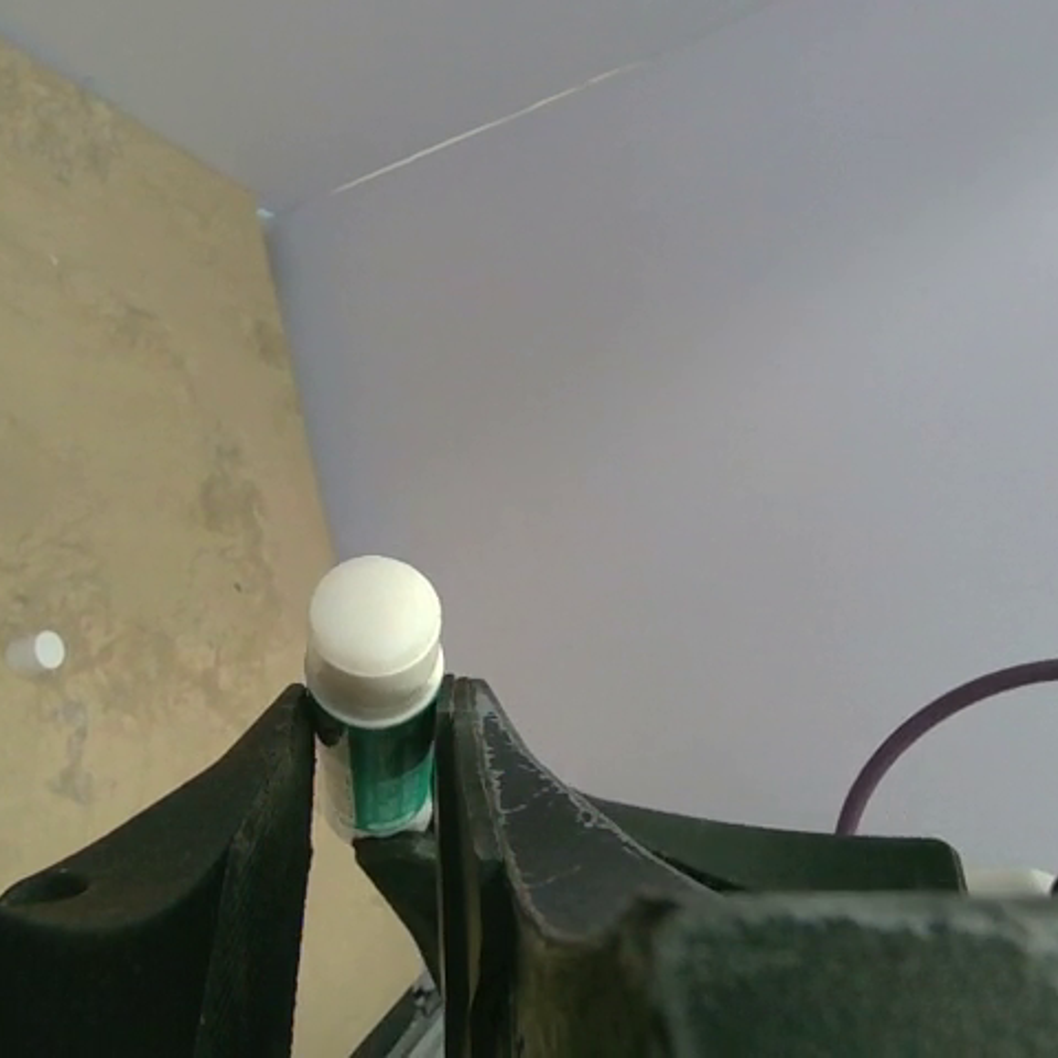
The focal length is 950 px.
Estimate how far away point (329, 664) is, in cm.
11.9
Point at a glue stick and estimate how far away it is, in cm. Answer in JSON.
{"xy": [371, 660], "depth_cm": 11.8}
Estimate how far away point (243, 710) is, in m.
0.66
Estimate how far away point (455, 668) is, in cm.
83.6
